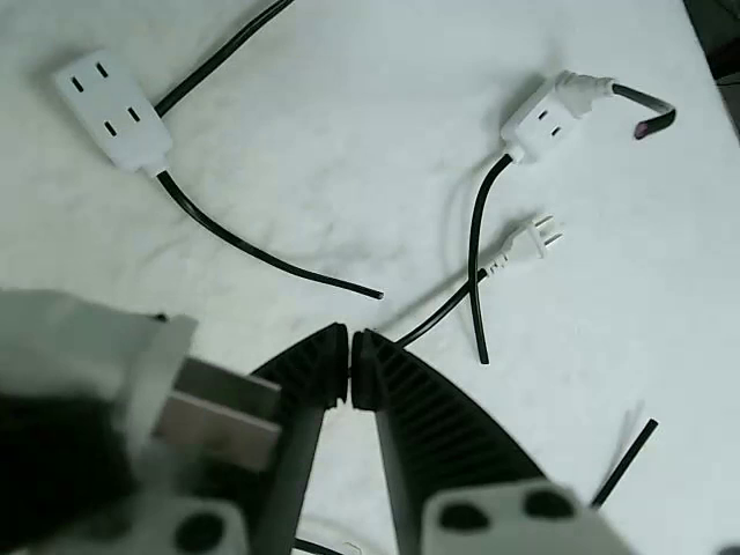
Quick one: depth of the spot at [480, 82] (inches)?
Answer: 12.1in
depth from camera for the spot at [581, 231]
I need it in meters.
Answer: 0.325m
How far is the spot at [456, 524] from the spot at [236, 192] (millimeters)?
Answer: 228mm
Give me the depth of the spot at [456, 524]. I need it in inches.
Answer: 2.9in
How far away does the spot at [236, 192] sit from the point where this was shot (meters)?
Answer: 0.273m
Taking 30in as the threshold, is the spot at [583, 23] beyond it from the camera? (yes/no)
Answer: No
